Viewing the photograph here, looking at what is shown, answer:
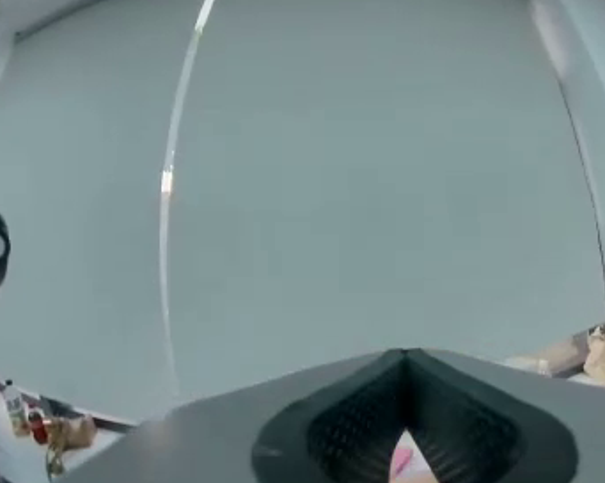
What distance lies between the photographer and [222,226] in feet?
3.044

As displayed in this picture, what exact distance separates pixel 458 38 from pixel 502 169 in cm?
67.8

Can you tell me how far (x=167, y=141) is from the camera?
99.6 cm

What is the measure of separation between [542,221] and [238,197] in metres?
1.143

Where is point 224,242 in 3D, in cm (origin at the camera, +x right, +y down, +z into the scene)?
(-25.6, 0.4, 92.1)

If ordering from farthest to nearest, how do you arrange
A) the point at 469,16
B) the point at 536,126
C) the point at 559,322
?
the point at 469,16 > the point at 536,126 > the point at 559,322

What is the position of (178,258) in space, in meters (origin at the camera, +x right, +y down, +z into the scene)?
(-0.423, 0.059, 0.942)

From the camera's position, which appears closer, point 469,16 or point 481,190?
point 481,190

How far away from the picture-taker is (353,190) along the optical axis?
0.871m

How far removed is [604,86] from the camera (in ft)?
1.818

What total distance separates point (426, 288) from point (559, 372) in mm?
807

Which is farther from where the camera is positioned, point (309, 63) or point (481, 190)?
point (309, 63)

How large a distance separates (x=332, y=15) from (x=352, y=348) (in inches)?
52.56

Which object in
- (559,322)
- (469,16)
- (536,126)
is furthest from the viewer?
(469,16)

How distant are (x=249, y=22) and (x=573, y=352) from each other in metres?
2.204

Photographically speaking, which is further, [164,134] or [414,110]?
[164,134]

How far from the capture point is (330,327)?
2.761 feet

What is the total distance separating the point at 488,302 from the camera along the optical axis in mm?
766

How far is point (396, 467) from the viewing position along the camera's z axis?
2.124 ft

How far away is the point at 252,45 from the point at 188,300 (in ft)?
3.264

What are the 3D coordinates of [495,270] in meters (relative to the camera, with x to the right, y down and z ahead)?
(0.665, 0.119, 0.773)

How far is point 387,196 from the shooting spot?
0.854 m

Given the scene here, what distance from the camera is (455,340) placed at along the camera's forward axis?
2.533ft
